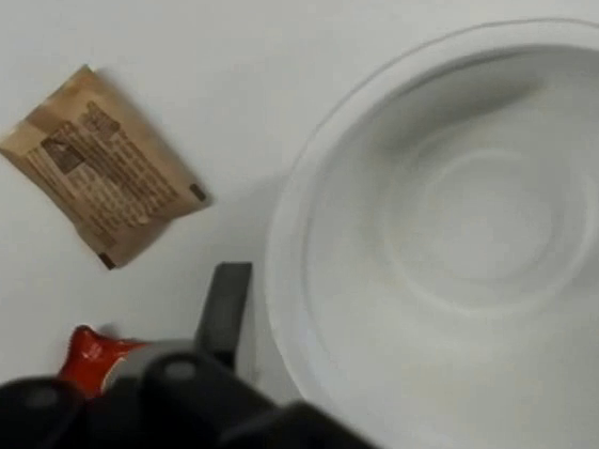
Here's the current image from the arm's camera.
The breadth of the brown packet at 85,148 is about 6.1 centimetres.
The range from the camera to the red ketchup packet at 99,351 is 29.9 centimetres.
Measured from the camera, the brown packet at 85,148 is 27.3 centimetres away.
